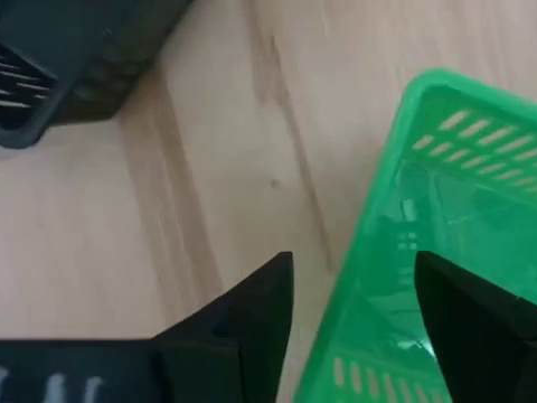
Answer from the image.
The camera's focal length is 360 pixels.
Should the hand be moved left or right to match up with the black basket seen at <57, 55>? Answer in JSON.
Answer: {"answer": "left"}
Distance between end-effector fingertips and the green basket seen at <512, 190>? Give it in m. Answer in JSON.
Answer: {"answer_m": 0.083}
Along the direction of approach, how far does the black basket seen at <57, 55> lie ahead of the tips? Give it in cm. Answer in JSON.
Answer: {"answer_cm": 5.7}
